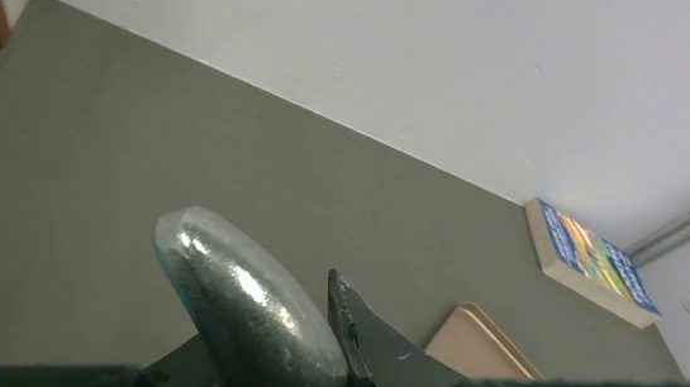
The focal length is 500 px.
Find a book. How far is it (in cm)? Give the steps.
Pixel: (584, 261)
Edges: (531, 229), (654, 304)
Size in pixels = sqrt((654 - 531)**2 + (304 - 229)**2) = 144 px
True size ~ 21.4 cm
Distance from the camera = focal length * true size / size in pixels = 500 * 21.4 / 144 = 74.3 cm
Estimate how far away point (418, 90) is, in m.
0.586
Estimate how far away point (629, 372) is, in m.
0.619
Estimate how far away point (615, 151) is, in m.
0.666
